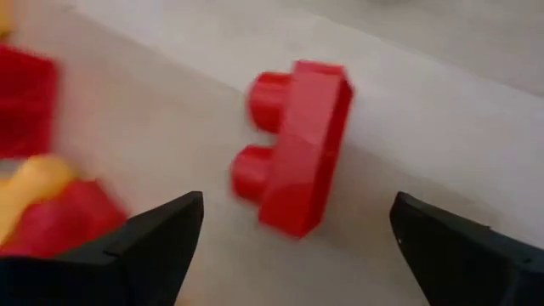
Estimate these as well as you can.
Query: Which is nearer the right edge of the frame, the red block at (299, 101) or the yellow block at (42, 177)?
[A] the red block
[B] the yellow block
Result: A
Query: Adding atmospheric haze in post, where far objects fade toward gray, which of the red block at (299, 101) or the yellow block at (42, 177) would keep more of its original color?
[A] the red block
[B] the yellow block
Result: A
Query: To tow the yellow block at (42, 177) closer to the centre of the photo, which side of it should the rope be tied to, left or right?
[A] left
[B] right
Result: B
